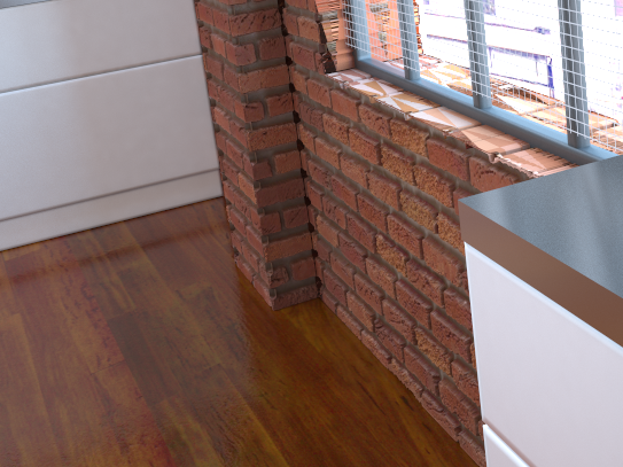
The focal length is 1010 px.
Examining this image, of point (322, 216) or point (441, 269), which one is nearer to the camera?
point (441, 269)

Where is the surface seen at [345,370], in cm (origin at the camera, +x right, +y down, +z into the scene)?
(8, 32, 251)

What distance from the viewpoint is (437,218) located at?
1.98 metres

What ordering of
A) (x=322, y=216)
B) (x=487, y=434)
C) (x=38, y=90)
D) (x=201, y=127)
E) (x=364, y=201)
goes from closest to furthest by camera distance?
(x=487, y=434) < (x=364, y=201) < (x=322, y=216) < (x=38, y=90) < (x=201, y=127)

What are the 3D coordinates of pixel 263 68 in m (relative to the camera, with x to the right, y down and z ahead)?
(-0.13, -0.43, 2.63)

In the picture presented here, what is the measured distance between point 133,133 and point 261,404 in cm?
146

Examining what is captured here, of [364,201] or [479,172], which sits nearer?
[479,172]

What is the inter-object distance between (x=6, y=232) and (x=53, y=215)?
0.53 feet

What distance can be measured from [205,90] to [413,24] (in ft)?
5.71

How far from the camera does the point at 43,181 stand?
3.53 meters

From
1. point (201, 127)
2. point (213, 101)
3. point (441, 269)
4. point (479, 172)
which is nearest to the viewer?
point (479, 172)

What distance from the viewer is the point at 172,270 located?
322 cm

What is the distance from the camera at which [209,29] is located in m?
2.85

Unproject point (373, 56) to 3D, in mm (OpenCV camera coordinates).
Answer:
(149, -426, 2417)

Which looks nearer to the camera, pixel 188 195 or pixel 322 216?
pixel 322 216

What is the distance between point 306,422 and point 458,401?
0.38 m

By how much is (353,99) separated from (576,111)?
83cm

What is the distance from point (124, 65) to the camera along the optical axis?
11.4 feet

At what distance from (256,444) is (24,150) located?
163 cm

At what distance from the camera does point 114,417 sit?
247 centimetres

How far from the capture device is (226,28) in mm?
2615

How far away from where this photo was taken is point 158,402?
8.22 ft

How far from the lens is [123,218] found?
12.1 feet
